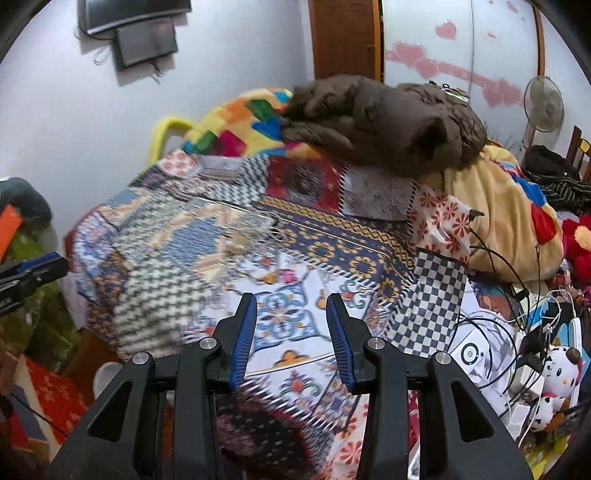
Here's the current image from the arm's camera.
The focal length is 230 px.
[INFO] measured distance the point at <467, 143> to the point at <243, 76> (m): 1.847
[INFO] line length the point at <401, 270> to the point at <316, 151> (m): 0.324
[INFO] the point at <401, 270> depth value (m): 0.361
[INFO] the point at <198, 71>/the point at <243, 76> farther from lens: point at <243, 76>
